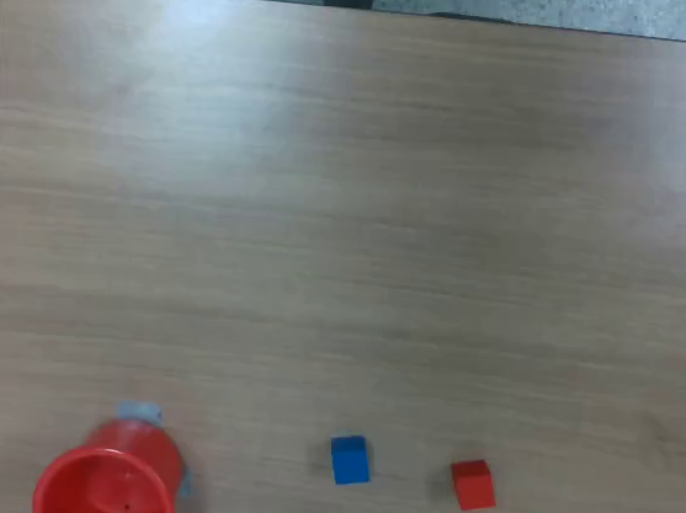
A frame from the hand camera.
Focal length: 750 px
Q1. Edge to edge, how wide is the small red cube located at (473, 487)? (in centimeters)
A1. About 2.6 centimeters, judging by the image.

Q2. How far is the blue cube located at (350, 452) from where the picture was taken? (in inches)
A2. Around 21.2 inches.

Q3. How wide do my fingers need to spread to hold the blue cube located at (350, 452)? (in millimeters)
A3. Best guess: 25 millimeters.

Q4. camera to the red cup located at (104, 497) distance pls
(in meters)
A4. It's about 0.574 meters away.

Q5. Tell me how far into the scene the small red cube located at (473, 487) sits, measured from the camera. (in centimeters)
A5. 53.8 centimeters from the camera.

